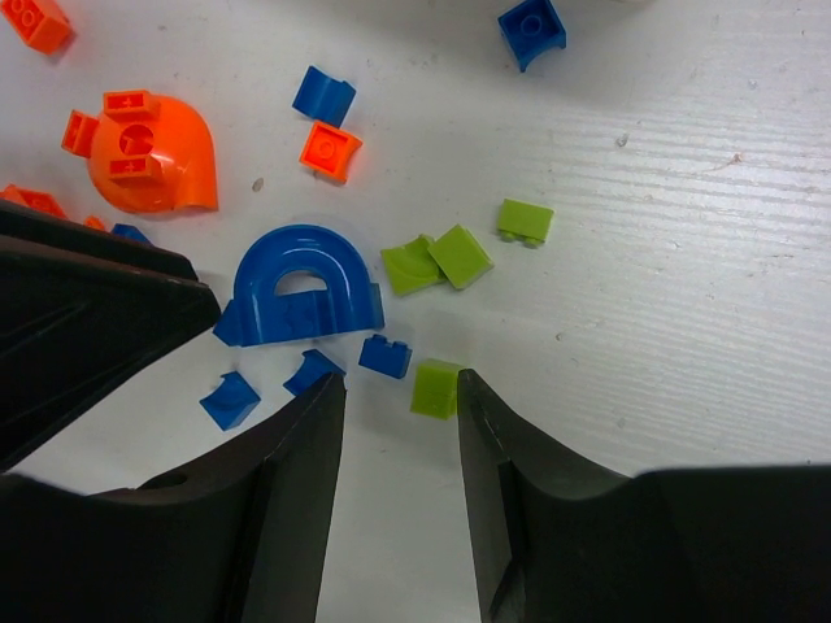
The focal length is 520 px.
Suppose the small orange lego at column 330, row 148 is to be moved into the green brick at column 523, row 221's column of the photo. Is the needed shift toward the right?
yes

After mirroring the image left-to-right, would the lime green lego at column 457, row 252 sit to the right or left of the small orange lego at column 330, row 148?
left

